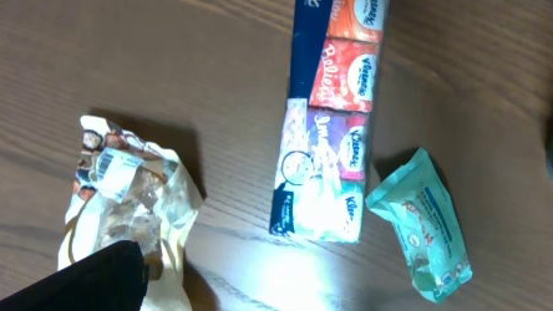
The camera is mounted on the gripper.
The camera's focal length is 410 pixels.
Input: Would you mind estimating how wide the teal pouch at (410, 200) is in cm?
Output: ~5.5 centimetres.
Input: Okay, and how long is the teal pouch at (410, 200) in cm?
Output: ~11.4 centimetres.
